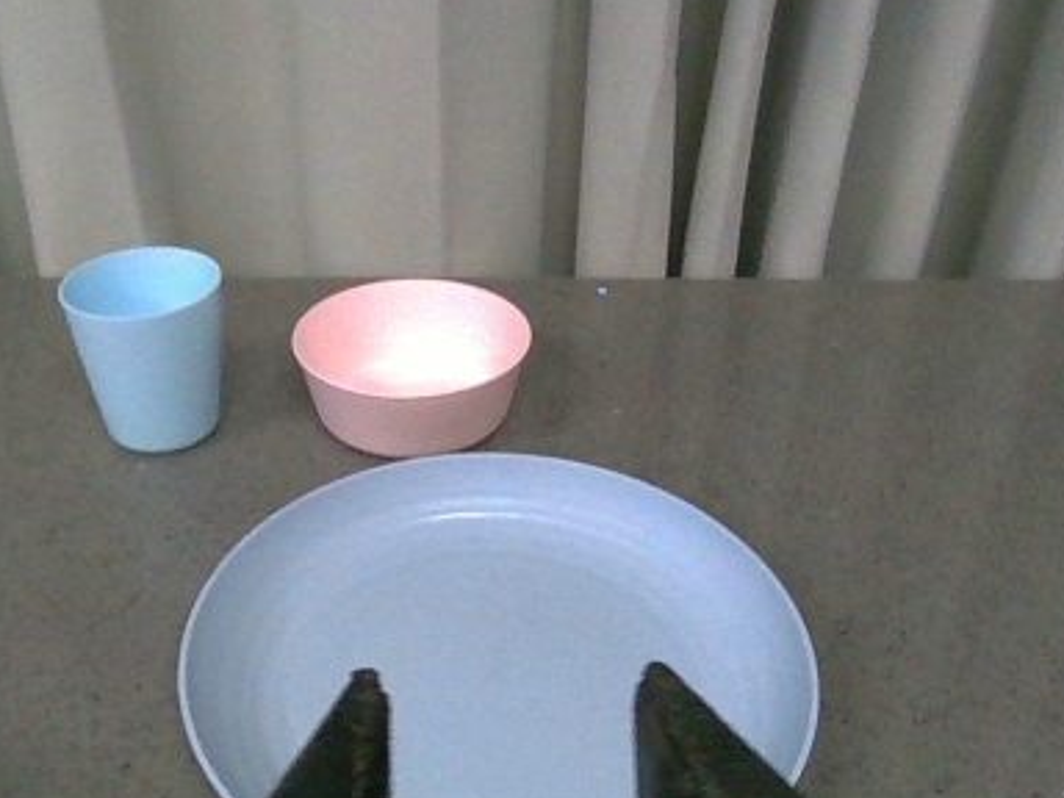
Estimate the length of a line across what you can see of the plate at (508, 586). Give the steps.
Real size ~ 21.5 cm
Edge pixels: (181, 689), (816, 689)
Size in the image = 816 - 181 = 635 px
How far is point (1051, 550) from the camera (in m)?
0.474
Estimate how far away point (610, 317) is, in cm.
65.9
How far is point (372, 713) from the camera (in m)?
0.091
